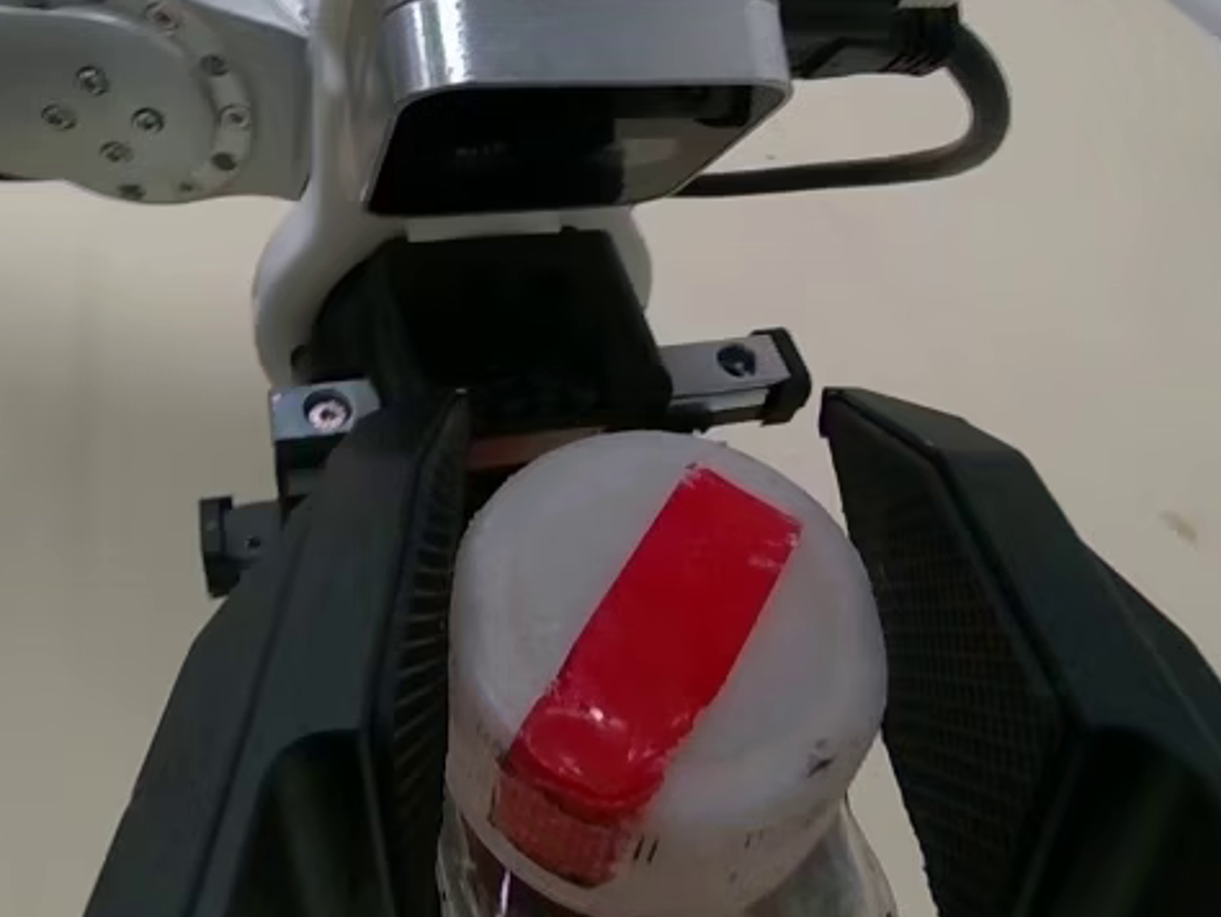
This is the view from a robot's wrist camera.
To pick up the red label strip, how wide is it across? Answer in a sentence.

The span of the red label strip from edge to edge is 1.0 centimeters.

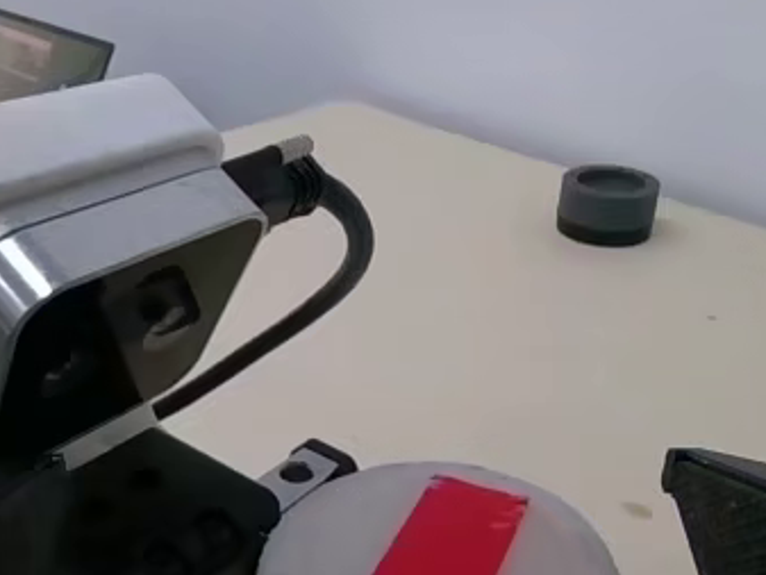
To pick up the small dark round cap, how wide is it across? Answer in a sentence.

The span of the small dark round cap from edge to edge is 5.9 centimeters.

